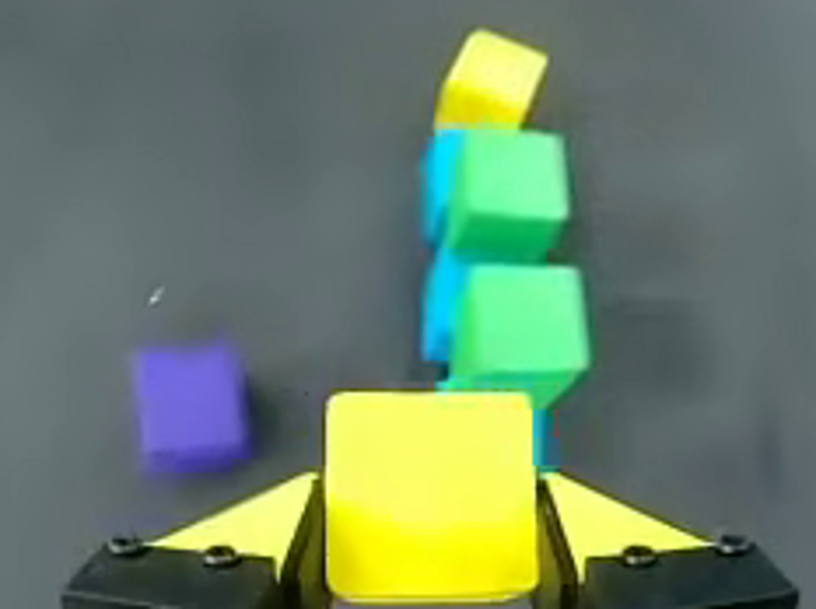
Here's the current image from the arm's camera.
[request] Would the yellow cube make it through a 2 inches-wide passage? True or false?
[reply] True
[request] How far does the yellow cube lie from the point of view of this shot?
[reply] 3.7 inches
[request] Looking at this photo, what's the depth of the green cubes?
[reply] 7.5 inches
